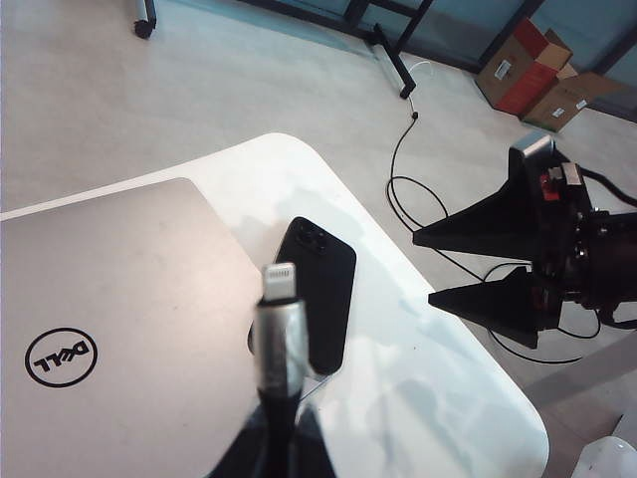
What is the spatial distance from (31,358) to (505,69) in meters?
3.058

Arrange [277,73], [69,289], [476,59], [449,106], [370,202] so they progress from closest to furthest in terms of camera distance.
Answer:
[69,289]
[370,202]
[277,73]
[449,106]
[476,59]

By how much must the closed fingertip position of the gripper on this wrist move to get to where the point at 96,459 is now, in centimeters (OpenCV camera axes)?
(-12.6, 9.0, 17.0)

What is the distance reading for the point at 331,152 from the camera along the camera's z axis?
1.792m

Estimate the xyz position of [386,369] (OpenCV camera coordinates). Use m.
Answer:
(0.055, 0.120, 0.419)

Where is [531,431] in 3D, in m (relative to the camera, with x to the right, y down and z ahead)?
(0.205, 0.191, 0.454)

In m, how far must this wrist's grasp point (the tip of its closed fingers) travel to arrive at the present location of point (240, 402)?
0.246

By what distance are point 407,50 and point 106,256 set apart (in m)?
2.777

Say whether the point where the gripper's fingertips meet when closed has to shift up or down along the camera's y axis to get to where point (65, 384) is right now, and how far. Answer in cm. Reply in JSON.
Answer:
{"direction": "down", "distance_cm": 5.1}

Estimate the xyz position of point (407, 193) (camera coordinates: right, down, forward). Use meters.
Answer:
(0.331, -0.191, 1.853)

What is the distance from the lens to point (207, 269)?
1.233 ft

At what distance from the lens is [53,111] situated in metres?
1.298

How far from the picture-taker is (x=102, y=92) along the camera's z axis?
1.428 meters

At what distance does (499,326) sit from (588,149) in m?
3.288

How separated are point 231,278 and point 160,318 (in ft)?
0.224

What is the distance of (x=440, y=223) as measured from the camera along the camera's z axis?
0.304 metres

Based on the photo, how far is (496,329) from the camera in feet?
1.136

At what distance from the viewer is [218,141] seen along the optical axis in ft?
5.025

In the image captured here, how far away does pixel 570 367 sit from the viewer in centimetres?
105.5

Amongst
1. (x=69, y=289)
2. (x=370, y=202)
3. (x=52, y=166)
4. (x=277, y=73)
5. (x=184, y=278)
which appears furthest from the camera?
(x=277, y=73)

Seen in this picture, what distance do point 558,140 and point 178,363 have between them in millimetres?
3180

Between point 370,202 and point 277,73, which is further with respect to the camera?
point 277,73

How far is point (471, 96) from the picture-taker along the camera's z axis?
2.807 m

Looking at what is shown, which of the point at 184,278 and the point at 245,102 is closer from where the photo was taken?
the point at 184,278

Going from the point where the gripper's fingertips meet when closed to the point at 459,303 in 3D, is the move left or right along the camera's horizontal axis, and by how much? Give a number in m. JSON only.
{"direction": "right", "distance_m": 0.112}

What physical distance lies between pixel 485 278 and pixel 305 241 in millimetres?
1421

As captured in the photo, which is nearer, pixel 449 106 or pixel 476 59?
pixel 449 106
